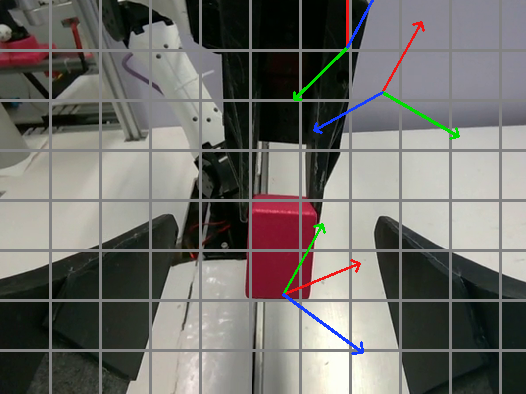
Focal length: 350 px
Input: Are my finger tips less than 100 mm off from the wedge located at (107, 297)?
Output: Yes.
